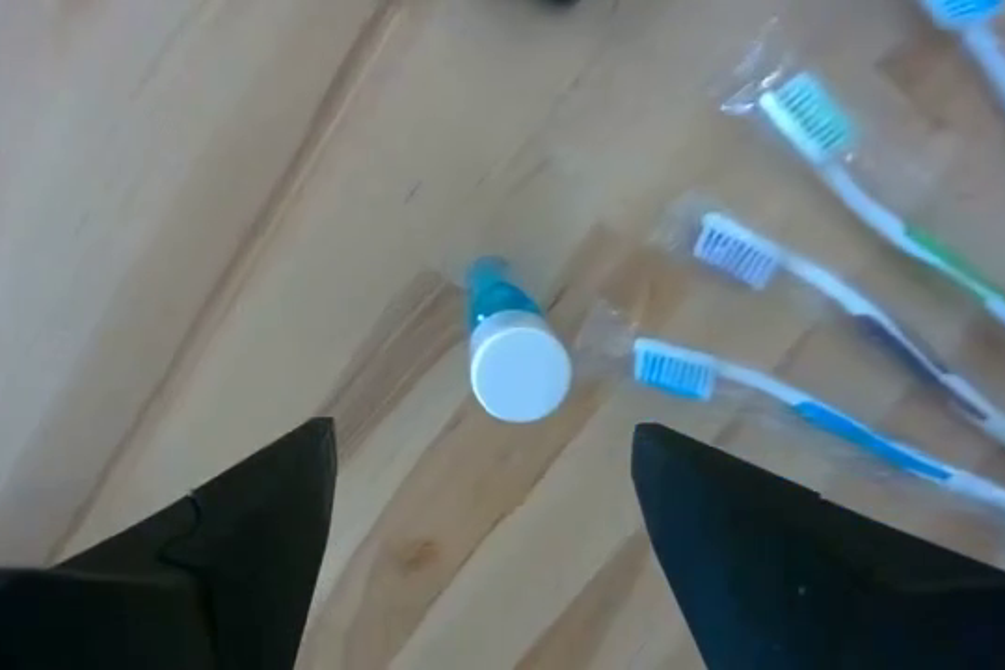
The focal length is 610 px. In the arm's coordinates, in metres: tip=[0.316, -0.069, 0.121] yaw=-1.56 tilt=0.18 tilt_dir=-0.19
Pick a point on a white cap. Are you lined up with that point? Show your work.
White cap: at (520, 367)
Where the gripper would land: (473, 407)
Error right in the image ~ 0.010 m
Error up in the image ~ 0.010 m
Image right, in the arm's axes = (cos(yaw), sin(yaw)) = (cos(-1.56), sin(-1.56)) = (0.011, -1.000)
Image up, in the arm's axes = (-sin(yaw), cos(yaw)) = (1.000, 0.011)
Move = error right * image right + error up * image up = 0.010 * (0.011, -1.000) + 0.010 * (1.000, 0.011) = (0.010, -0.010) m
New position = tip + move = (0.316, -0.069) + (0.010, -0.010) = (0.326, -0.079) m
Length of the move = sqrt(0.010**2 + (-0.010)**2) = 0.014 m
Lined up (within 0.02 m)? 0.014 < 0.02, so yes
